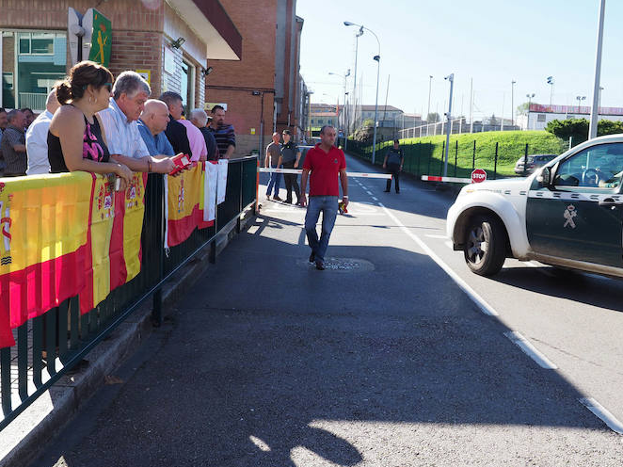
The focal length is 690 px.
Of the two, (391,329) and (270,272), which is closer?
(391,329)

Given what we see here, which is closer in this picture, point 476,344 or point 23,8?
point 476,344

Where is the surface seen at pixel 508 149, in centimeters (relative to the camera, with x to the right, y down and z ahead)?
(1202, -513, 4213)

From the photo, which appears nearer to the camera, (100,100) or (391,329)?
(100,100)

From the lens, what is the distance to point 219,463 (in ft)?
11.9

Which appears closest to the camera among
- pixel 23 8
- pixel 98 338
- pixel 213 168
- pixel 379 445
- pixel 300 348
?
pixel 379 445

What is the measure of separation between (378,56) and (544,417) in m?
59.0

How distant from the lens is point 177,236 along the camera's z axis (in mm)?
6855

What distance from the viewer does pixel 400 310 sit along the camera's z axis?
23.9ft

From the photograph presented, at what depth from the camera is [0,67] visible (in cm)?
1238

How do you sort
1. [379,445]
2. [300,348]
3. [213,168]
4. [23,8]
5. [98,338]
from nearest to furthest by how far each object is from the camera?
[379,445]
[98,338]
[300,348]
[213,168]
[23,8]

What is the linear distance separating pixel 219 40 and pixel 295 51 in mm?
53534

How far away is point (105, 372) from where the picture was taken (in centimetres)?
487

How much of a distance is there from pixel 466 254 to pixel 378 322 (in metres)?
3.47

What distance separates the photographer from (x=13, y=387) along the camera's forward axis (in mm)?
3974

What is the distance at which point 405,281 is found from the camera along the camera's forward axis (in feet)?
29.1

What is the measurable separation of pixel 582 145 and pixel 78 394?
6.56 meters

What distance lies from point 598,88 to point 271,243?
1373 cm

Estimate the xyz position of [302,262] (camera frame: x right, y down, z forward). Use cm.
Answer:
(-13, 42, 1016)

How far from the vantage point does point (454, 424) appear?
4.24 meters

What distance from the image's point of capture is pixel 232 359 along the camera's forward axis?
17.9 ft

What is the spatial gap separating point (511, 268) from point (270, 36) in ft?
108

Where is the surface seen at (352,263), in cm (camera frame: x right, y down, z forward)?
(60, 44, 1020)
